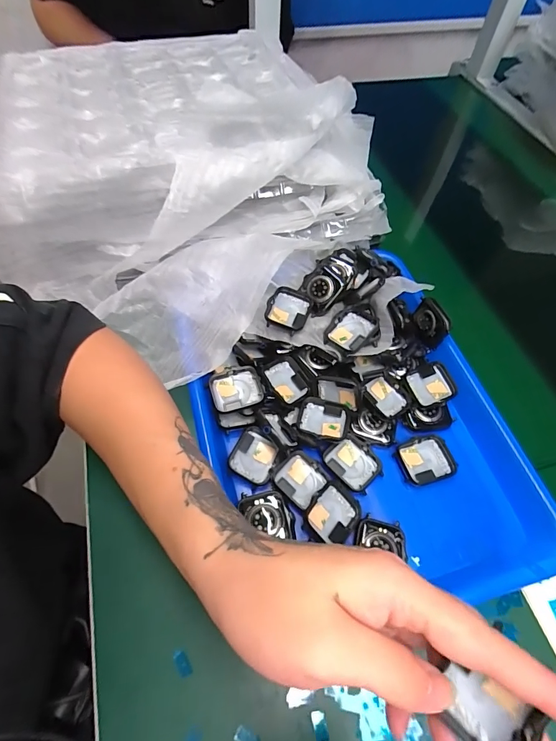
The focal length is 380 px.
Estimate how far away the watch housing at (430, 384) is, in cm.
34.3
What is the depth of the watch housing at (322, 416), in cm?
32.9
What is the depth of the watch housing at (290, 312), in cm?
35.2
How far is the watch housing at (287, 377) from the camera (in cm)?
34.0
